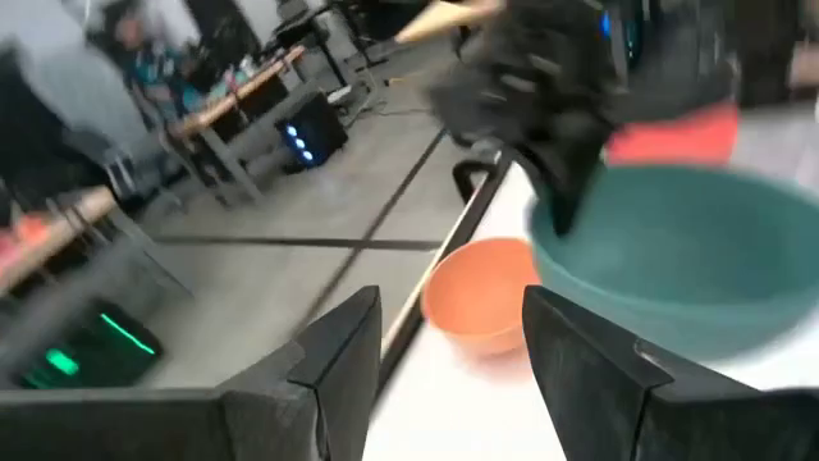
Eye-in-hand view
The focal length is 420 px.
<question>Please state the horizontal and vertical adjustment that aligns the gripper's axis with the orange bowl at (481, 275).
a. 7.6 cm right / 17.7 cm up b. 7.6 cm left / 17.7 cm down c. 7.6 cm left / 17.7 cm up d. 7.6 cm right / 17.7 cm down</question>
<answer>d. 7.6 cm right / 17.7 cm down</answer>
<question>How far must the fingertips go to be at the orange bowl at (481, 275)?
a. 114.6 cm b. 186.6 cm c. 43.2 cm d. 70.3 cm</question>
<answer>c. 43.2 cm</answer>
